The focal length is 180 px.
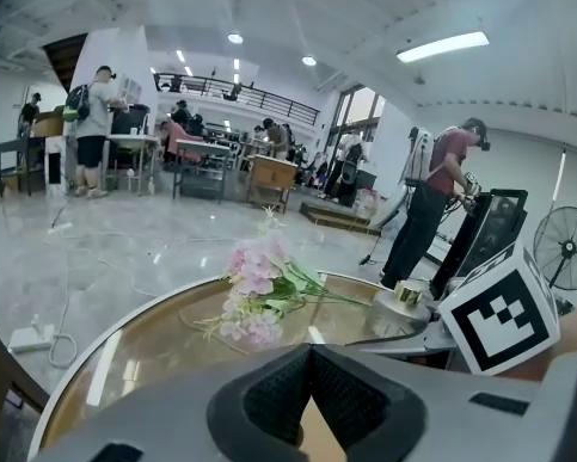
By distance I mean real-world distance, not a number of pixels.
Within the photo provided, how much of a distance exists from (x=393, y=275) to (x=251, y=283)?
1.312 metres

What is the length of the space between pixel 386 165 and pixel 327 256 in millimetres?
3343

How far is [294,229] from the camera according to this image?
2178mm

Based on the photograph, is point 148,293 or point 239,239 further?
point 239,239

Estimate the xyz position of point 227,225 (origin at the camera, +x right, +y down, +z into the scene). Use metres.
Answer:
(-0.612, -0.066, 1.791)

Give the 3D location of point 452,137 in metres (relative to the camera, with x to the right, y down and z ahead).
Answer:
(1.103, -0.696, 0.901)

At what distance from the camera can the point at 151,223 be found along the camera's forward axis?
1.413 m

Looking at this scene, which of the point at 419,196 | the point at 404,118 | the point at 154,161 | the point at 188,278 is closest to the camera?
the point at 188,278

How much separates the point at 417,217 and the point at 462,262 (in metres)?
0.574

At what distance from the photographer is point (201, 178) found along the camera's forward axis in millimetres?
2648

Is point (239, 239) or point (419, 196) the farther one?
point (239, 239)

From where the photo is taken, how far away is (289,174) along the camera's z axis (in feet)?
8.654

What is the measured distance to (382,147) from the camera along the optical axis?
3848mm

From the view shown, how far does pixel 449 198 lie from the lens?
986 mm

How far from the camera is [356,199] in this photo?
3.627 metres

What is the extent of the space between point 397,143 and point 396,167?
580 millimetres

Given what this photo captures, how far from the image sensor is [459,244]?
1.273m
